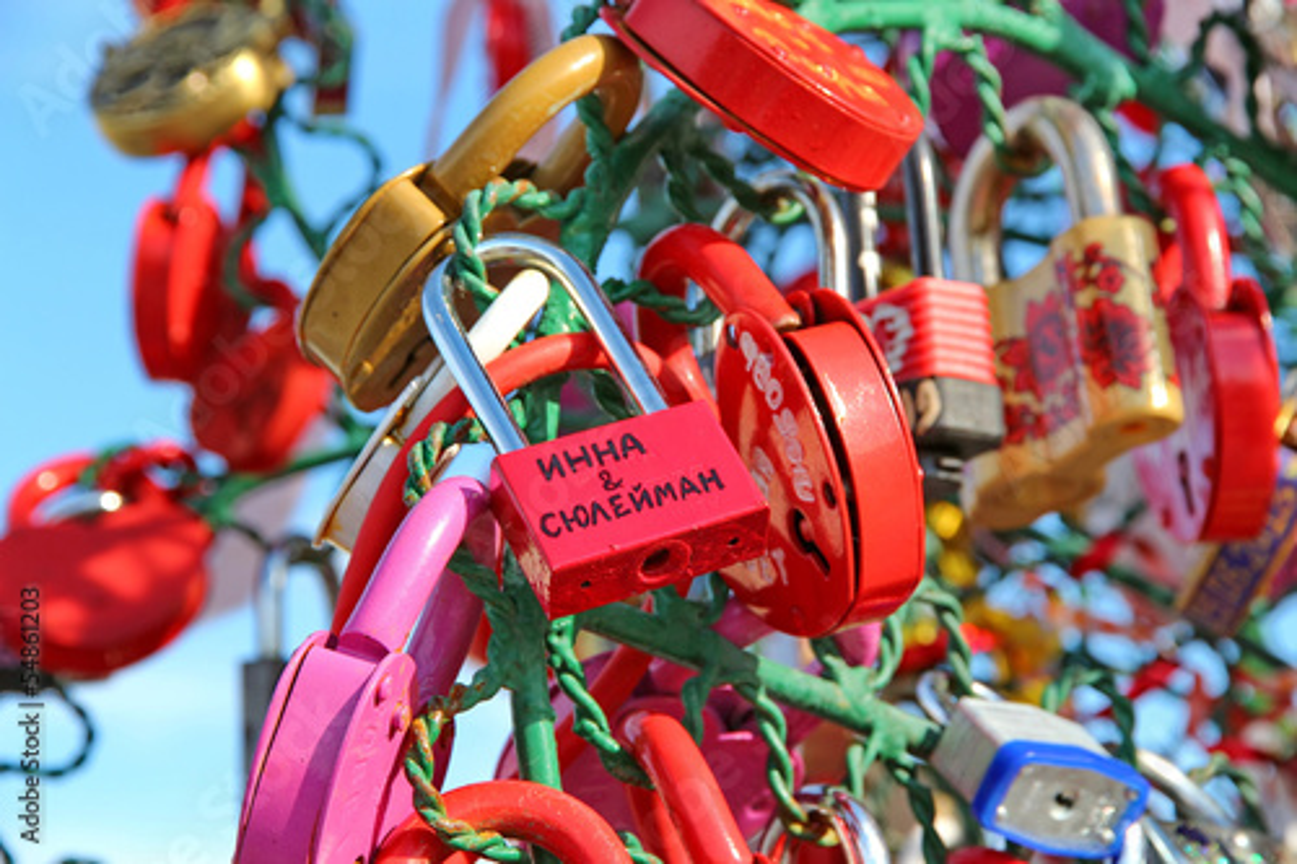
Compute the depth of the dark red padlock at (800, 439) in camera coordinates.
44.2 cm
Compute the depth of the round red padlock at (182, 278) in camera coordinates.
86.4 cm
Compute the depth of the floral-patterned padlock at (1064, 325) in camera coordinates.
54.6 cm
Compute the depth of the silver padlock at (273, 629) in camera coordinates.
68.3 cm
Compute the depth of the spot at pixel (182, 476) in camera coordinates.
83.7 cm
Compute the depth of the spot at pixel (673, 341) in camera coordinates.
49.7 cm
